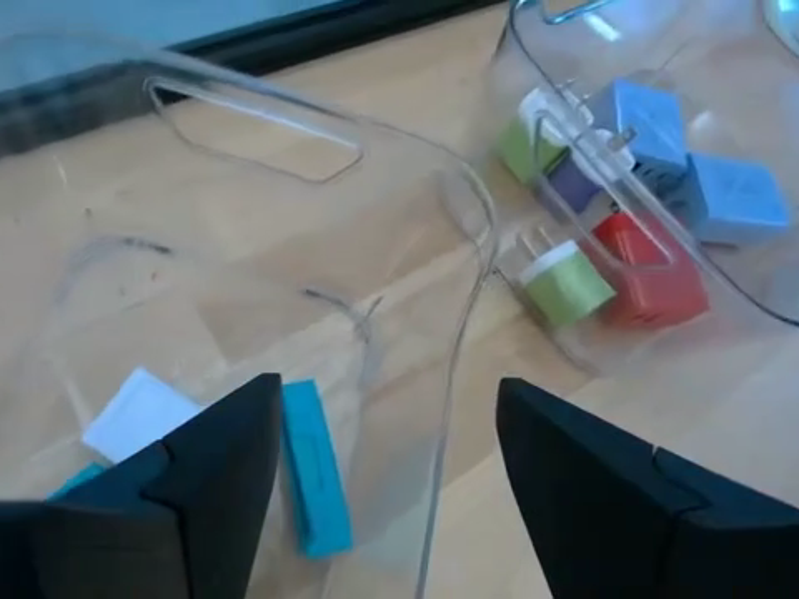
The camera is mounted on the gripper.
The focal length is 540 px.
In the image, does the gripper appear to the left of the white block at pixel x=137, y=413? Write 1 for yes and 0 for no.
0
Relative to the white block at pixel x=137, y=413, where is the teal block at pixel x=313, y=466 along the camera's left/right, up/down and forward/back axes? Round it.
7 centimetres to the right, 2 centimetres down, 2 centimetres back
